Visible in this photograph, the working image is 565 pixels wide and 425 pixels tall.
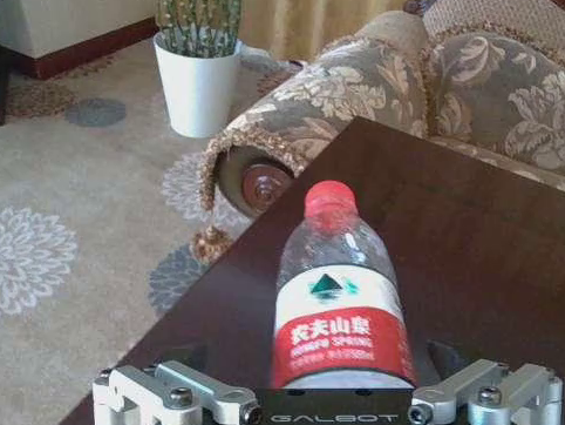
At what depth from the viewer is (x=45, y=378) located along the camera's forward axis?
1081mm

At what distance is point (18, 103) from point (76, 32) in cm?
49.0

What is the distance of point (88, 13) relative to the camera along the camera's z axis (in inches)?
88.49

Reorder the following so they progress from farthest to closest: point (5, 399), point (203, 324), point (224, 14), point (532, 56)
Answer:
point (224, 14) > point (532, 56) > point (5, 399) > point (203, 324)

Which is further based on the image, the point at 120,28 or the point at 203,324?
the point at 120,28

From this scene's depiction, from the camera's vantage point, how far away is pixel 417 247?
1.093ft

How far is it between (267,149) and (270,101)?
6.35 inches

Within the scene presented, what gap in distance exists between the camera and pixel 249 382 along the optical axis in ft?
0.792

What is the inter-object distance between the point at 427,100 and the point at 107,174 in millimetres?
1112

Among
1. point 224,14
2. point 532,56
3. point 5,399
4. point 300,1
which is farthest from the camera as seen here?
point 300,1

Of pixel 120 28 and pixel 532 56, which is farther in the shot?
pixel 120 28

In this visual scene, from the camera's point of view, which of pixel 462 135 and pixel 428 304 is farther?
pixel 462 135

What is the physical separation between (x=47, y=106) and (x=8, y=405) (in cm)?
134.1

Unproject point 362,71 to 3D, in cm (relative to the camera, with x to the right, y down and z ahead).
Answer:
(19.0, -33.1, 110.2)

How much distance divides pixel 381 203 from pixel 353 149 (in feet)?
0.252

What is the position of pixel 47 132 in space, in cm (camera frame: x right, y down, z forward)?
(-91.1, -31.0, 183.7)

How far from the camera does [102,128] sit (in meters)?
1.894

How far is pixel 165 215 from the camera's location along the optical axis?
1.548 m

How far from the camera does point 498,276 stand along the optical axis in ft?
1.042

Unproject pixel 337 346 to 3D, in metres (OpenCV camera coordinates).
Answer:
(0.022, 0.055, 0.186)

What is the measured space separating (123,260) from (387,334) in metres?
1.297

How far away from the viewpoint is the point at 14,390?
41.42 inches

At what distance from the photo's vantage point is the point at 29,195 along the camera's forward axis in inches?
61.20
